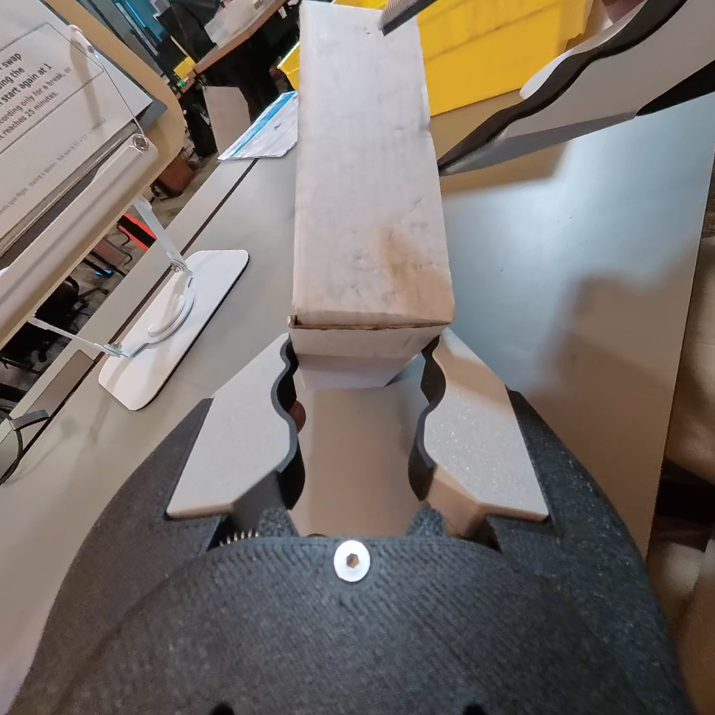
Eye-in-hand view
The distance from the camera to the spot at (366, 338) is 106 mm.
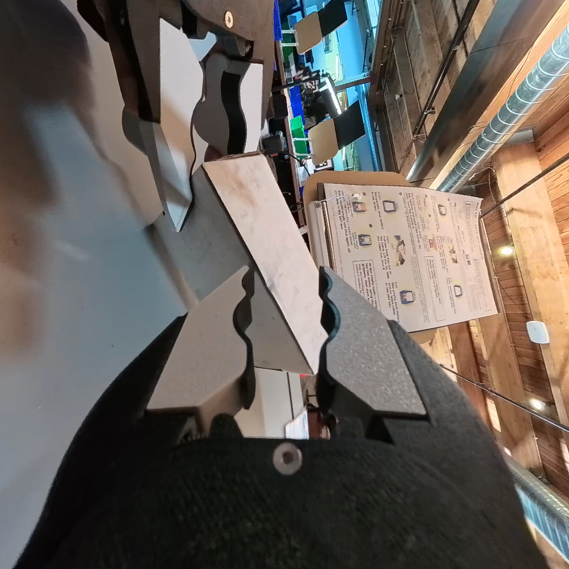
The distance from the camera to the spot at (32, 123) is 138 mm.
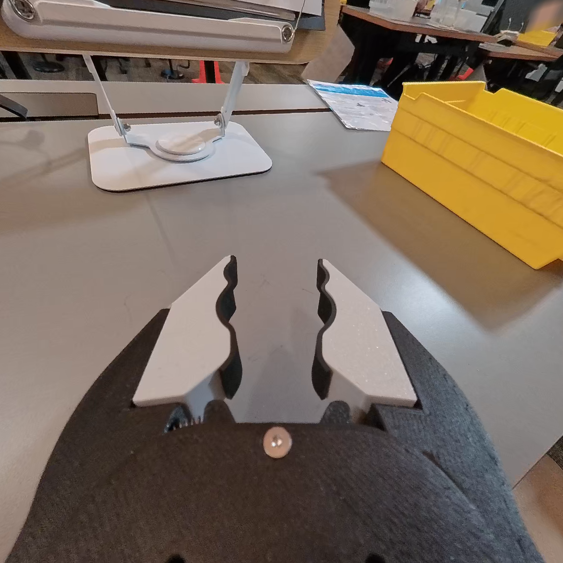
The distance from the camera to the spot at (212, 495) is 43 mm.
